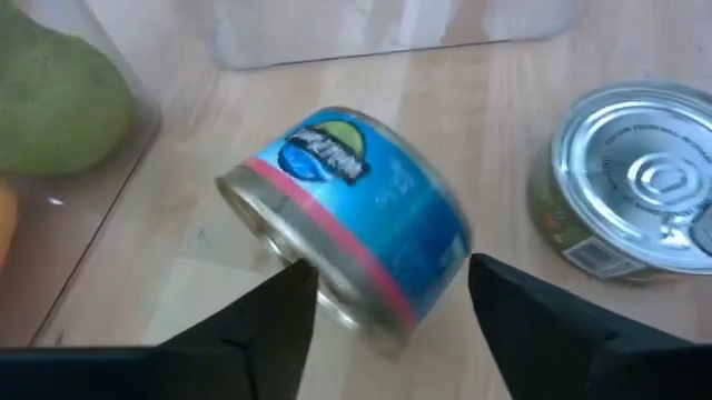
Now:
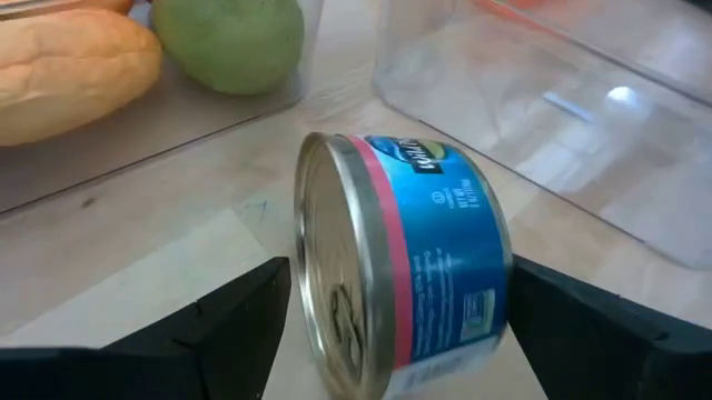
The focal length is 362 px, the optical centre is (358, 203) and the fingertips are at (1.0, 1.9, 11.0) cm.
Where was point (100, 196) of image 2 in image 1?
[66, 326]
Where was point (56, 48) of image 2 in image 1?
out of view
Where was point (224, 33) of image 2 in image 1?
[33, 122]
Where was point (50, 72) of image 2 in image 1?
out of view
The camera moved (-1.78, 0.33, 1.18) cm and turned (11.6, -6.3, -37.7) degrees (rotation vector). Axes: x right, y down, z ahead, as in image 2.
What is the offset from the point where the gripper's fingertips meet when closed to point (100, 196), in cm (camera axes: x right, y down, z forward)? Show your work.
Match in image 1: (66, 326)
Lens distortion: small, but the point shifts too little to triangulate reliably
Estimated depth ≈ 16.3 cm
Right of the camera ≈ -11.8 cm
Down from the camera ≈ -0.4 cm
From the fingertips = (right, down, depth) − fingertips = (-11.8, -0.4, 16.3) − (1.0, 1.9, 11.0) = (-12.8, -2.3, 5.3) cm
Between the fingers? no
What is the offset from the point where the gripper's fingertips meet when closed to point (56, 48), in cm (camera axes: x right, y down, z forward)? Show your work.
Match in image 1: out of view, so can't triangulate
Estimated depth ≈ 13.5 cm
Right of the camera ≈ -11.5 cm
Down from the camera ≈ -5.9 cm
From the fingertips = (right, down, depth) − fingertips = (-11.5, -5.9, 13.5) − (1.0, 1.9, 11.0) = (-12.5, -7.8, 2.5) cm
Between the fingers? no
